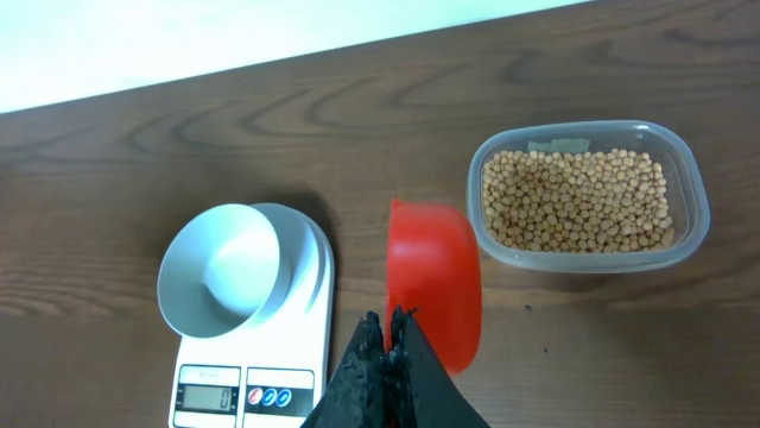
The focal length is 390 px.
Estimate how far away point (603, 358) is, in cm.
30.2
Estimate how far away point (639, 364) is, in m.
0.294
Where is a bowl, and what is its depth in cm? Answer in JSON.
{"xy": [637, 136], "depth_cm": 30.1}
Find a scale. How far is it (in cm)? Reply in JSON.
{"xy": [252, 370], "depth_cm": 35.1}
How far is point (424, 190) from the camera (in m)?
0.402
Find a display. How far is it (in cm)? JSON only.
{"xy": [204, 397], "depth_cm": 35.5}
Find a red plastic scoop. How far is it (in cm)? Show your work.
Pixel: (434, 266)
Opposite edges: (387, 285), (480, 288)
Span in the image = √((480 − 387)² + (288 − 285)²) = 93 px
Actual span ≈ 2.8 cm
Depth = focal length × actual span / span in the image = 390 × 2.8 / 93 = 11.7 cm
